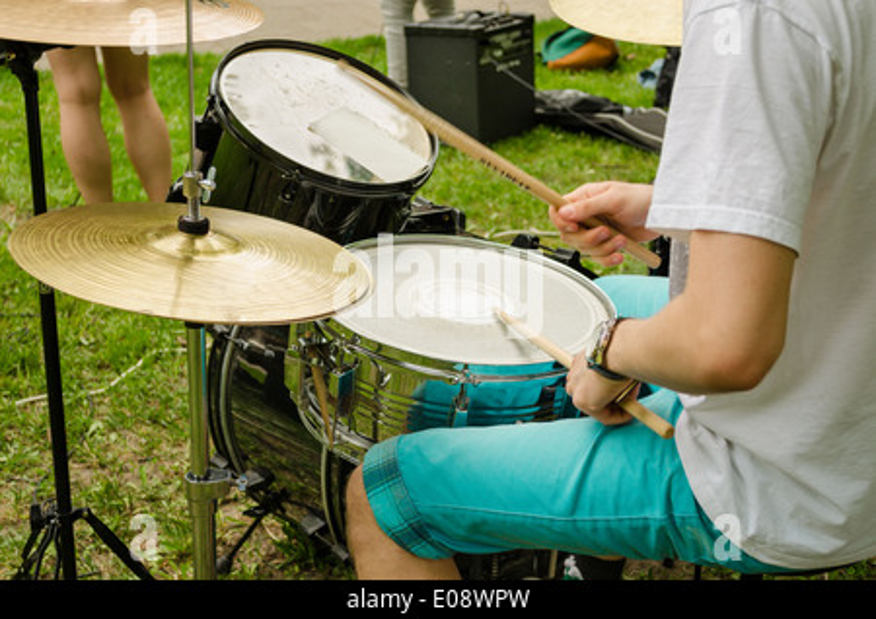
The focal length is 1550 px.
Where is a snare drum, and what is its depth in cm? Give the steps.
Location: (442, 341)
Opposite edges: (291, 388), (602, 294)
Size in pixels = √((602 - 291)² + (388 - 294)²) = 325 px
Physical size ≈ 35.1 cm
Depth = focal length × physical size / size in pixels = 1550 × 35.1 / 325 = 167.4 cm
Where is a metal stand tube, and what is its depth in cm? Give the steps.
Location: (201, 462)
Opposite edges: (195, 326), (207, 579)
Size in pixels = √((207 - 195)² + (579 - 326)²) = 253 px
Physical size ≈ 26.5 cm
Depth = focal length × physical size / size in pixels = 1550 × 26.5 / 253 = 162.4 cm
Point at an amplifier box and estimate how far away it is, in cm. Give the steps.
Location: (475, 71)
Opposite edges: (407, 24), (534, 113)
Size in pixels = √((534 - 407)² + (113 - 24)²) = 155 px
Physical size ≈ 39.4 cm
Depth = focal length × physical size / size in pixels = 1550 × 39.4 / 155 = 394.0 cm
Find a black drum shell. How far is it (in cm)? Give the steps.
Location: (292, 178)
Opposite edges: (201, 119), (403, 222)
Size in pixels = √((403 - 201)² + (222 - 119)²) = 227 px
Physical size ≈ 27.0 cm
Depth = focal length × physical size / size in pixels = 1550 × 27.0 / 227 = 184.4 cm
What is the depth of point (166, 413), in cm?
241.1
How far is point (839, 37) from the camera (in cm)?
124.0
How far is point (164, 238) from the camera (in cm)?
156.6
